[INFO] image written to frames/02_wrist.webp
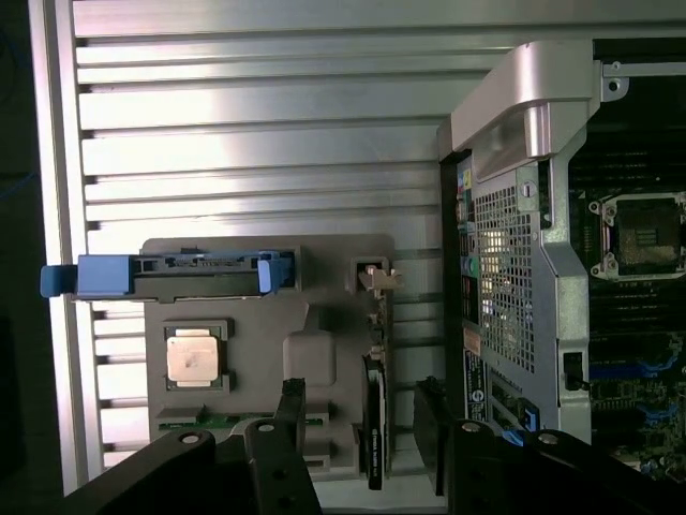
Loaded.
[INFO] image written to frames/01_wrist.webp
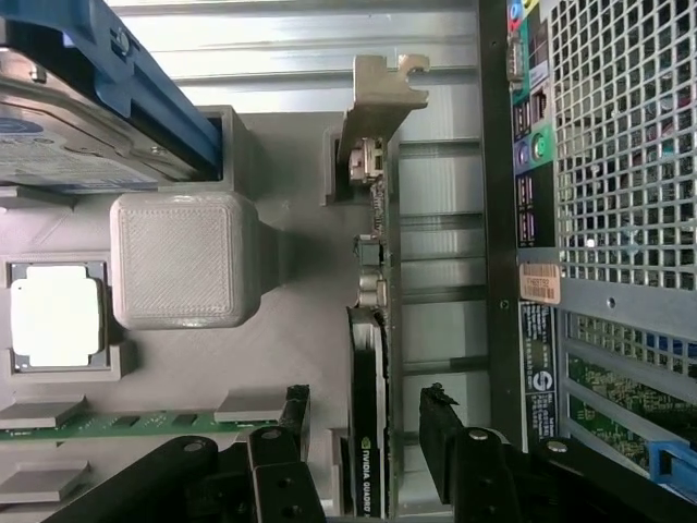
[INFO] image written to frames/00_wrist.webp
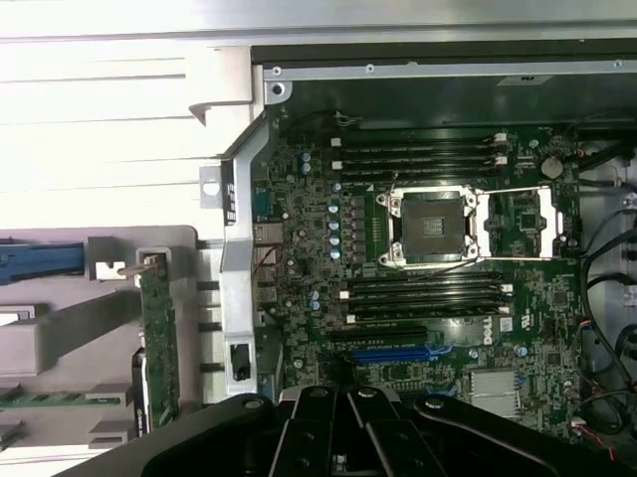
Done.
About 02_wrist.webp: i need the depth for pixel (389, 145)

I'd estimate 376mm.

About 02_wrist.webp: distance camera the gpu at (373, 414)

Somewhere near 302mm.

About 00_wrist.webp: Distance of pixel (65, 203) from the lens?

Approximately 370mm.

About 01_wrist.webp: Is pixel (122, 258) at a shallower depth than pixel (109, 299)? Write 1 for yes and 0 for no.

1

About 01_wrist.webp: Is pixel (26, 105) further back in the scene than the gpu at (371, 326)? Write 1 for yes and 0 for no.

0

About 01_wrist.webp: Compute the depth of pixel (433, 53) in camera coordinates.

232mm, roughly.

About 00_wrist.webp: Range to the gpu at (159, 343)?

Roughly 316mm.

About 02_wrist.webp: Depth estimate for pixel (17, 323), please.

Approximately 1200mm.

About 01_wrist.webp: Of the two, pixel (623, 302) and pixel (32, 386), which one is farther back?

My answer is pixel (32, 386).

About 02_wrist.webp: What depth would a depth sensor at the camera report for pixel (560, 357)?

Depth: 214mm.

